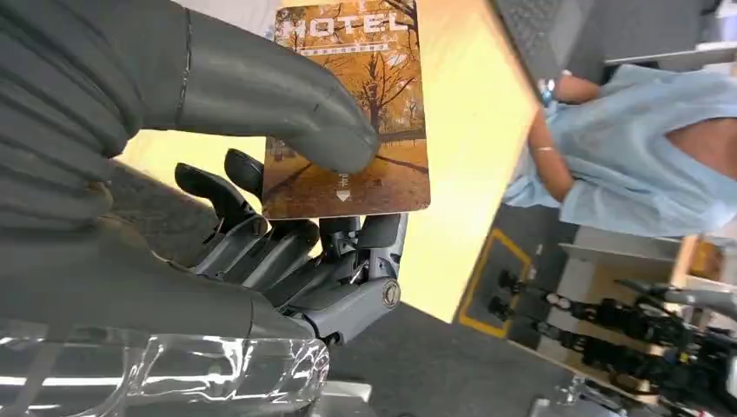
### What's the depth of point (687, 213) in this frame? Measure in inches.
About 29.6 inches

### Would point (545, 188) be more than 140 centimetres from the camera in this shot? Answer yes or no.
No

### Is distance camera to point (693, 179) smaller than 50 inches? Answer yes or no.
Yes

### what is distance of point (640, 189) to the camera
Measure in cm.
About 82.0 centimetres

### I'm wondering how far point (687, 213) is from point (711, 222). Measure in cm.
About 4.2 centimetres

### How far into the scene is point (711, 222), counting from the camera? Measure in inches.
About 29.0 inches

